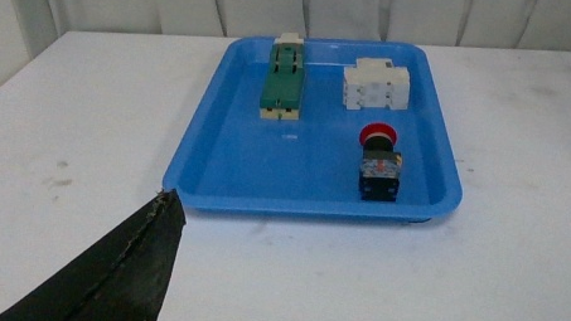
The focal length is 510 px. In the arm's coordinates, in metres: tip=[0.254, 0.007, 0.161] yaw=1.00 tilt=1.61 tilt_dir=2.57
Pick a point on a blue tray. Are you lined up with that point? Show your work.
Blue tray: at (238, 163)
Going straight down, the gripper lands: below the image
Offset right in the image ≈ -0.094 m
Offset up in the image ≈ 0.341 m
Image right, in the arm's axes = (cos(yaw), sin(yaw)) = (cos(1.00), sin(1.00)) = (0.540, 0.841)
Image up, in the arm's axes = (-sin(yaw), cos(yaw)) = (-0.841, 0.540)
Move = offset right · image right + offset up · image up = -0.094 · (0.540, 0.841) + 0.341 · (-0.841, 0.540) = (-0.338, 0.105) m
Goal = tip + move = (0.254, 0.007) + (-0.338, 0.105) = (-0.084, 0.112) m
Length of the move = √((-0.338)² + 0.105²) = 0.354 m
Lined up (within 0.02 m)? 0.354 ≥ 0.02, so no
